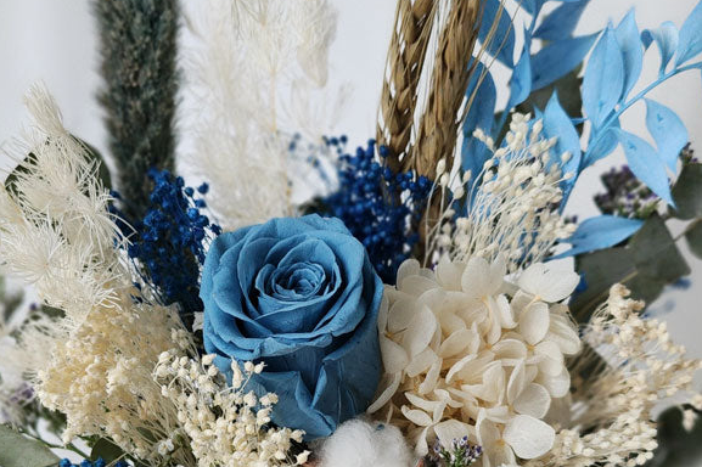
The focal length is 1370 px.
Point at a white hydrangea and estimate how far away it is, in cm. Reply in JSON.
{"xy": [477, 354], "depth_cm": 36.2}
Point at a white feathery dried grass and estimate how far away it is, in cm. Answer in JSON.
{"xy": [258, 56], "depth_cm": 40.1}
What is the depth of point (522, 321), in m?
0.367
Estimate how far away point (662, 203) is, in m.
0.412
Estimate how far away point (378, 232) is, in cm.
39.0
